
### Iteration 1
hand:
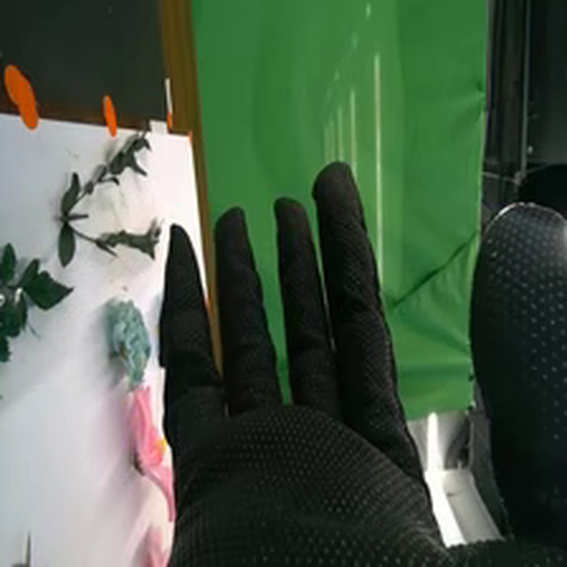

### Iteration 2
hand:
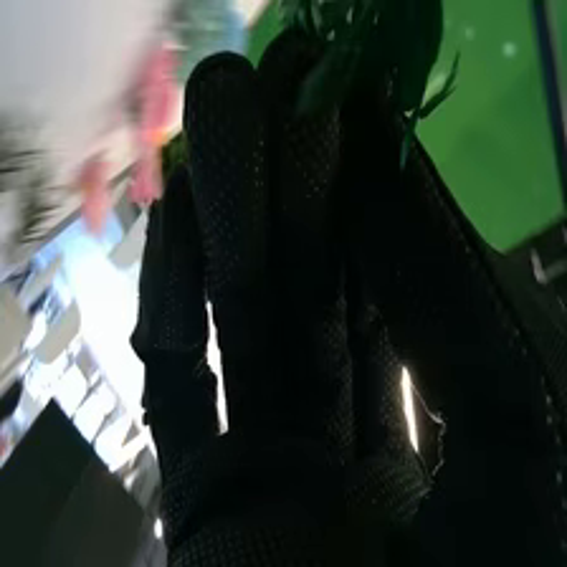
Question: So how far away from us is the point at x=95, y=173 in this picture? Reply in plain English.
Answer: Approximately 25.8 centimeters.

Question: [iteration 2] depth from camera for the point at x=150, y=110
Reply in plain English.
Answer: 23.1 centimeters.

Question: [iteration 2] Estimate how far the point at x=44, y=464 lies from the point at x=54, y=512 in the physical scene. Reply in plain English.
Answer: Roughly 7.7 centimeters in a straight line.

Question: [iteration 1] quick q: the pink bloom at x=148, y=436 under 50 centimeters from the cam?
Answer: yes

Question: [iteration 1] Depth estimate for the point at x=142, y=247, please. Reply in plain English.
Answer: Roughly 30.4 centimeters.

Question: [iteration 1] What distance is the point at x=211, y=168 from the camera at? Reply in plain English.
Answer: Roughly 132.3 centimeters.

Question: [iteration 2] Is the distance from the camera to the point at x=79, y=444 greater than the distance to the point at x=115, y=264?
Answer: no

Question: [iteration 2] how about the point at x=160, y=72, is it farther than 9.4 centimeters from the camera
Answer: yes

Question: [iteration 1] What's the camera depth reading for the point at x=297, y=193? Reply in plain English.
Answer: Roughly 133.0 centimeters from the viewpoint.

